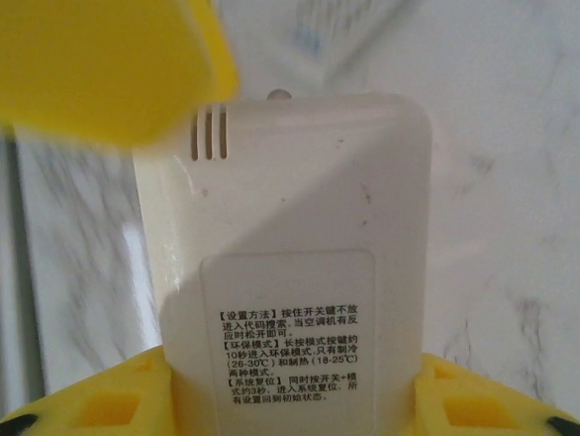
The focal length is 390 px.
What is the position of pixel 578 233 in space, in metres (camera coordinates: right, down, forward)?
(0.163, 0.009, 0.216)

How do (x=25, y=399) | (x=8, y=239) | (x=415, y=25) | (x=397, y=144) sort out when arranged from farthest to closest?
(x=415, y=25) > (x=8, y=239) > (x=25, y=399) > (x=397, y=144)

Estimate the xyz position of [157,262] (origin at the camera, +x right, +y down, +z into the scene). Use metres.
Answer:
(-0.024, 0.008, 0.069)

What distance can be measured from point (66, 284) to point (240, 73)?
169mm

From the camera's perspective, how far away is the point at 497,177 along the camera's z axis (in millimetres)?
229

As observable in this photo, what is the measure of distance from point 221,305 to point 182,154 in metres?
0.027

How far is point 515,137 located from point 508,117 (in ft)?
0.046

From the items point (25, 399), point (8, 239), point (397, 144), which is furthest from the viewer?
point (8, 239)

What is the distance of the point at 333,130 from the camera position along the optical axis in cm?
6.3

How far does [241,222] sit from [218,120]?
17 mm

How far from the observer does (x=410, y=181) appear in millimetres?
65

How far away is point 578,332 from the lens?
0.201 meters

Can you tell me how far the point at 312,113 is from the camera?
6.4 centimetres

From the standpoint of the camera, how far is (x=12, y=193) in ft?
0.804

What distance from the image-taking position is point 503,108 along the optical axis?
0.795 ft

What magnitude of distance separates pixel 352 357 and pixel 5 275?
0.790ft

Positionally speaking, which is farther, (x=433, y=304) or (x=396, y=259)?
(x=433, y=304)

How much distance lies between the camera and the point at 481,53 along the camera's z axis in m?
0.255

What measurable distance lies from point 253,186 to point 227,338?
0.092ft

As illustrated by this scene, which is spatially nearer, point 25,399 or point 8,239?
point 25,399

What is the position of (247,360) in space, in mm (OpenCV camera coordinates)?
(-8, 26, 71)

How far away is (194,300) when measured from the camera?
69 millimetres

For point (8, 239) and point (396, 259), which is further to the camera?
point (8, 239)
